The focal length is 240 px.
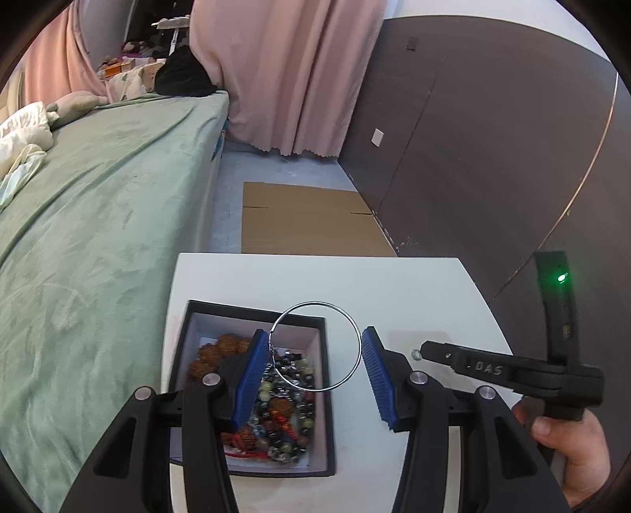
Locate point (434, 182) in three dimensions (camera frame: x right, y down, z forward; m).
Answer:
(0.479, -0.350, 0.844)

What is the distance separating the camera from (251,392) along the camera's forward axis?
0.082 m

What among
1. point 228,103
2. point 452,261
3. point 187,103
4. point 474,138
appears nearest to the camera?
point 452,261

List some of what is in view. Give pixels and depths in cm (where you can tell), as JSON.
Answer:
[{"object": "dark wall panel", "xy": [493, 138], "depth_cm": 54.4}, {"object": "green cover", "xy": [99, 197]}, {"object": "black jewelry box", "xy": [326, 395], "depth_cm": 15.3}, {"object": "thin silver hoop", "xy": [356, 336]}]

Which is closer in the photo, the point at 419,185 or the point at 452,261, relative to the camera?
the point at 452,261

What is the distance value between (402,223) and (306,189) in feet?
1.901

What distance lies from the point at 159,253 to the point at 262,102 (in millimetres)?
1384

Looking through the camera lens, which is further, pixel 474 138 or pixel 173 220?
pixel 474 138

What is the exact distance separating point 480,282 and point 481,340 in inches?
19.51

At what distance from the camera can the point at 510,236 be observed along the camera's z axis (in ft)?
1.787

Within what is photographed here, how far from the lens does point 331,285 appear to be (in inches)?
11.32

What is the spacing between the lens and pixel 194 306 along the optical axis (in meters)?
0.164

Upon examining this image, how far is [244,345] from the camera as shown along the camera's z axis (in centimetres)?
18.7

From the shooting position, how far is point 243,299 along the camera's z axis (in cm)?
24.4

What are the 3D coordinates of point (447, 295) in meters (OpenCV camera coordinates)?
(0.198, 0.038, 0.324)

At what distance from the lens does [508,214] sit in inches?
21.50

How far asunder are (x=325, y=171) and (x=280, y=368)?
156.7cm

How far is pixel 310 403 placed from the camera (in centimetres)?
16.5
